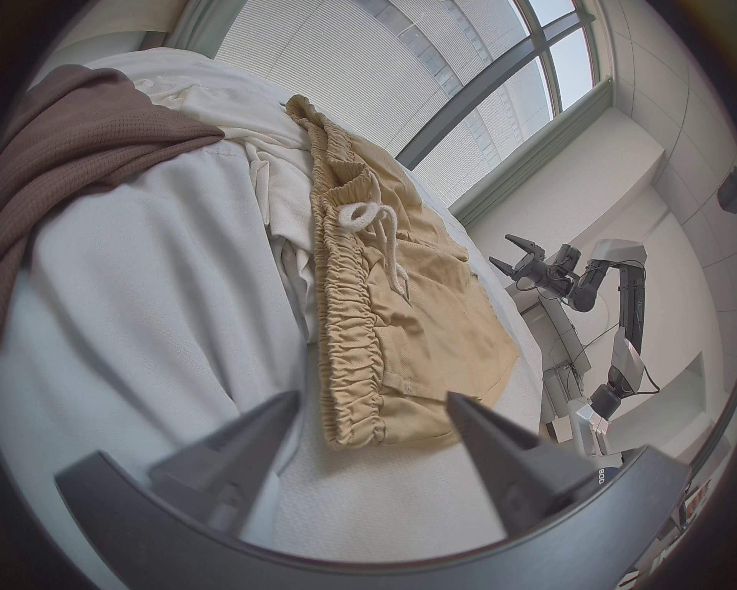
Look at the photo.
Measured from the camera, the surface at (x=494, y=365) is 26.0 cm away.
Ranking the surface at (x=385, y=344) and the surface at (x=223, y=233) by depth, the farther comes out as the surface at (x=385, y=344).
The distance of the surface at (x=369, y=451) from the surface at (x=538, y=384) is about 67.8 cm.
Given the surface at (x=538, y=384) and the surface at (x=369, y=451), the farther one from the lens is the surface at (x=538, y=384).
